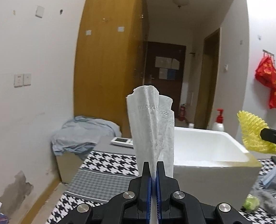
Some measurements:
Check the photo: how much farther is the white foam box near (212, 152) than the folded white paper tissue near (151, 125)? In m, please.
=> Roughly 0.232 metres.
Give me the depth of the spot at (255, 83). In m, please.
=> Roughly 1.224 metres.
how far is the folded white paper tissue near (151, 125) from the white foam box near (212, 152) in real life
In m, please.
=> Roughly 0.309 metres.
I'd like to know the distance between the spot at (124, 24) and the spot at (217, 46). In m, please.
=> Roughly 1.655 metres.
